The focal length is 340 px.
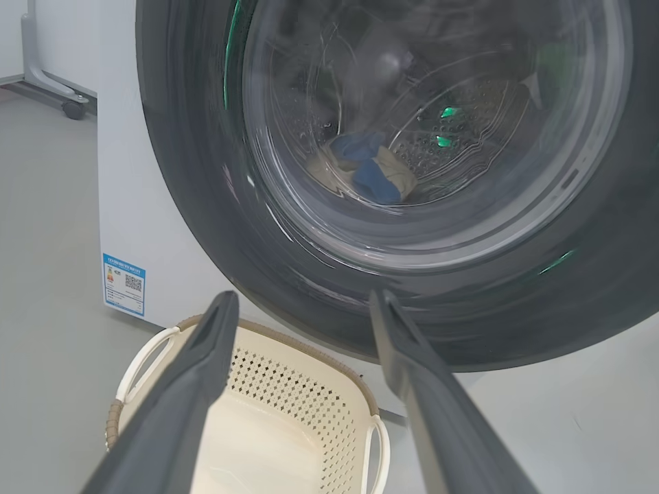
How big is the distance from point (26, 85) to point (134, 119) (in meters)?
0.814

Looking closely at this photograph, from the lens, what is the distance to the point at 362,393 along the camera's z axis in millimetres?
432

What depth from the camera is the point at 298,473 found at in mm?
453

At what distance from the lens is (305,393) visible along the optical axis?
0.469 metres

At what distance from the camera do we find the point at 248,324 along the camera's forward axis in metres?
0.439

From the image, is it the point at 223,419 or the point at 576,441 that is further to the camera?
the point at 576,441

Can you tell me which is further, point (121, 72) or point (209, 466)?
point (209, 466)

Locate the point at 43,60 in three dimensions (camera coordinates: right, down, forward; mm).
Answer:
(-719, -473, 743)

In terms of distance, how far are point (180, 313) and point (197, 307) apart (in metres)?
0.028

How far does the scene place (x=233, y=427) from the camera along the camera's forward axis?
1.529 feet

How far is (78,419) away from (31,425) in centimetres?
5.1

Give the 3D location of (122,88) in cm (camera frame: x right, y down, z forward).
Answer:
(-18.6, -14.3, 27.9)

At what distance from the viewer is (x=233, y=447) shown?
1.486ft

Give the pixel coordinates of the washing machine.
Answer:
(132, 206)

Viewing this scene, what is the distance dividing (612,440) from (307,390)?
2.274 ft

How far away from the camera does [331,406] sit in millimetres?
461

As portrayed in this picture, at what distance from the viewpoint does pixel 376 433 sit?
17.00 inches

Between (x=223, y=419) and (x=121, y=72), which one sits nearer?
(x=121, y=72)
